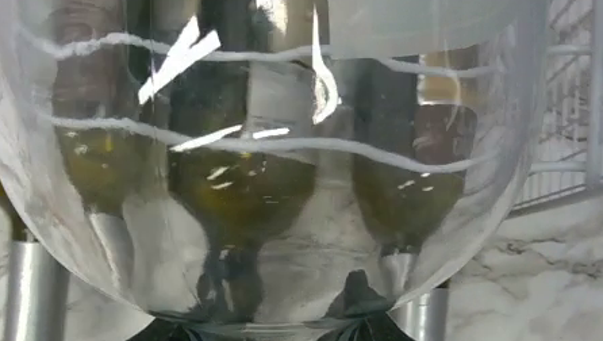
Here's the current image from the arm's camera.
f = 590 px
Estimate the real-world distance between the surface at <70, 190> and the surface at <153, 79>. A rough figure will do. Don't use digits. Two centimetres.
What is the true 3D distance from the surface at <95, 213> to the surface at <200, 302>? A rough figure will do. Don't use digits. Two centimetres.
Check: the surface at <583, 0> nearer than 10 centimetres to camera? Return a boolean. False
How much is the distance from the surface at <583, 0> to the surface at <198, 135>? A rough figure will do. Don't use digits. Thirty-one centimetres.
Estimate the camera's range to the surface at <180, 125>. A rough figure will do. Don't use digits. Nine centimetres.
